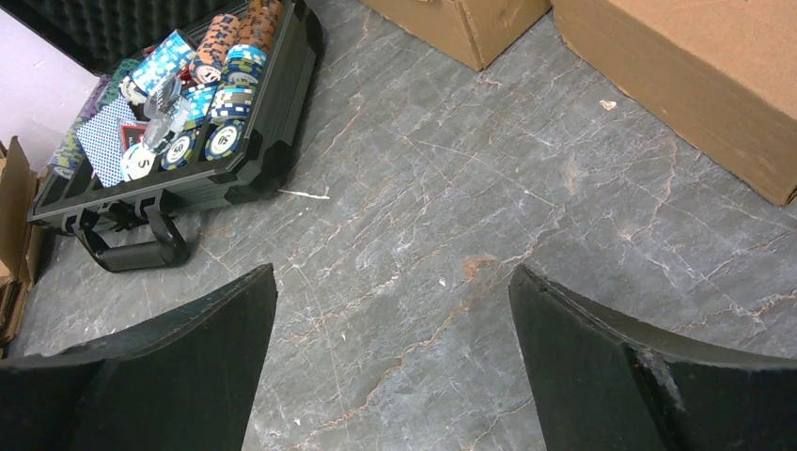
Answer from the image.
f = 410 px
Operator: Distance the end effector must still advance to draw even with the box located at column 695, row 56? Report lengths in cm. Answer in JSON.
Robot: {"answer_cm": 8.9}
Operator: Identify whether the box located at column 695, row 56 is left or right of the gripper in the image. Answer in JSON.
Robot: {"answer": "right"}
